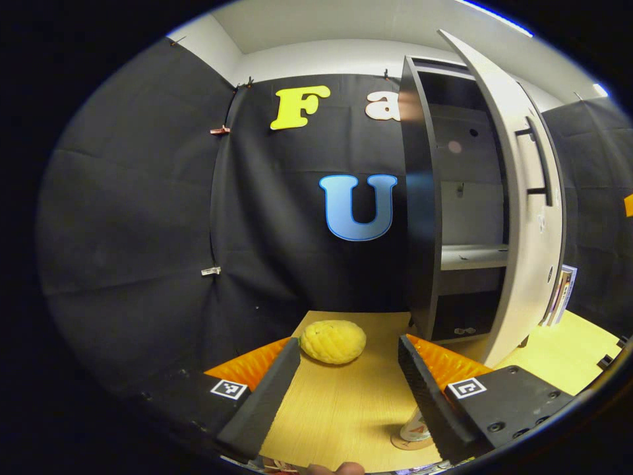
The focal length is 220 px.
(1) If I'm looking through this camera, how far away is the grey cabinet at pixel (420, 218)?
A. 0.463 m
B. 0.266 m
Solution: A. 0.463 m
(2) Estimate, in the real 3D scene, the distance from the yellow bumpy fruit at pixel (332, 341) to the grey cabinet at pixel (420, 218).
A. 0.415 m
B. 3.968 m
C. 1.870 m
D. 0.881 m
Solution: A. 0.415 m
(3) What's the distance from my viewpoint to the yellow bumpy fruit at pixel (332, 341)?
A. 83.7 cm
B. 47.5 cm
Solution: B. 47.5 cm
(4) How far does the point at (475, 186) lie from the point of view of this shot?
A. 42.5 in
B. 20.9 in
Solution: B. 20.9 in
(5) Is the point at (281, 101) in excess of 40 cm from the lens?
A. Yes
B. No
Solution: A. Yes
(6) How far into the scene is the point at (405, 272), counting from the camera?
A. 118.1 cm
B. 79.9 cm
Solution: B. 79.9 cm
